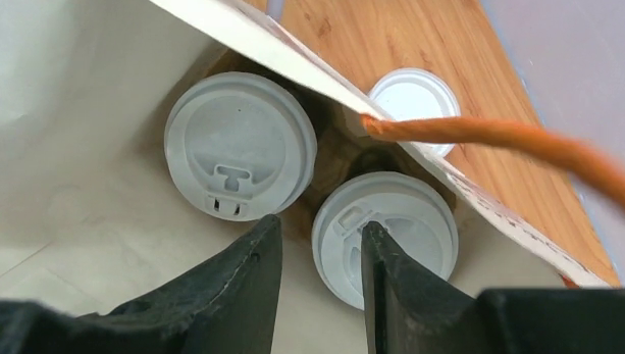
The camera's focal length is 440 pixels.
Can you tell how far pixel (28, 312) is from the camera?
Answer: Approximately 3.6 centimeters.
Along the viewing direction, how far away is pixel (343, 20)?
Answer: I'd estimate 46.1 centimeters.
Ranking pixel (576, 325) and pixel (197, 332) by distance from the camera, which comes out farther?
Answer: Pixel (197, 332) is deeper.
